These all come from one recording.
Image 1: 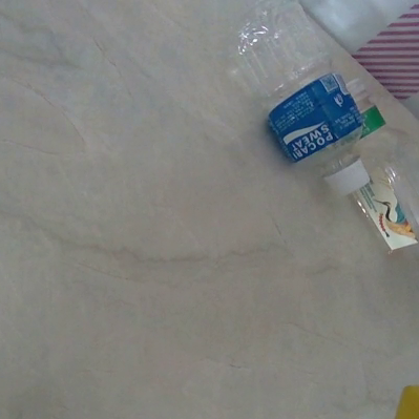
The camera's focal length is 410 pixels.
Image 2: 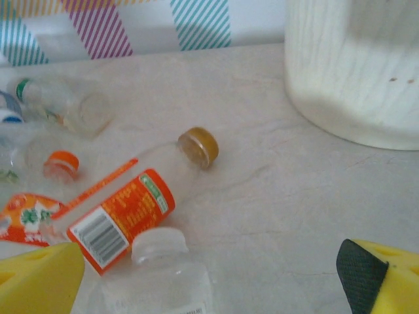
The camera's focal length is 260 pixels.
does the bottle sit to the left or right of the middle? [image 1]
right

